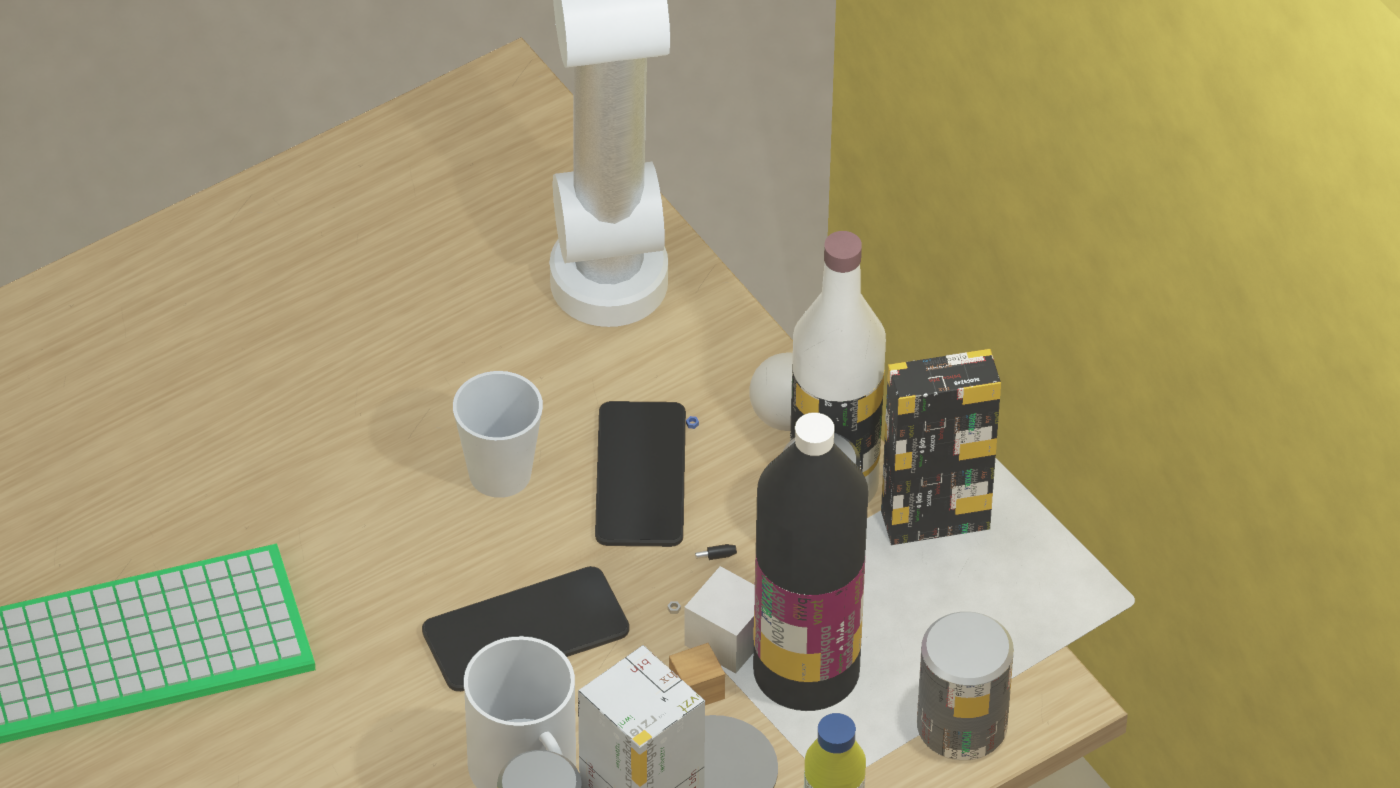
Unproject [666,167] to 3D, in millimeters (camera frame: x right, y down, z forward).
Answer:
(-37, -248, 6052)

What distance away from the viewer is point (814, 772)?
4.346 metres

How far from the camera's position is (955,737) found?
4.451 m

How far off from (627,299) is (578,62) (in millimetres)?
321

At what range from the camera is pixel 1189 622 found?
17.048 ft

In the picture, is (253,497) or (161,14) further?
(161,14)

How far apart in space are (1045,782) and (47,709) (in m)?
1.366

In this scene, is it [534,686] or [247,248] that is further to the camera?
[247,248]

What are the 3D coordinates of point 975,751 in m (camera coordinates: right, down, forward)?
(0.223, 0.289, 4.466)

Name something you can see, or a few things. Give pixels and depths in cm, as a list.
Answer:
- plug [717, 552]: 460.2 cm
- cube [722, 618]: 450.5 cm

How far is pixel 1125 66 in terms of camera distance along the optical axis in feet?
15.785

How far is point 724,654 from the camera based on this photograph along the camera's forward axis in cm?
452.4

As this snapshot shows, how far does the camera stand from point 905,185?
209.01 inches

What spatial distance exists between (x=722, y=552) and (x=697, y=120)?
5.105 ft

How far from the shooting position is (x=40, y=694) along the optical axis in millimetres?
4496

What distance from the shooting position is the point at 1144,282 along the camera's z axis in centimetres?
496.4

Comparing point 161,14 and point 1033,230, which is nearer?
point 1033,230

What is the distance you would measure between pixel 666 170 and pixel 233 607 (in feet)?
5.224
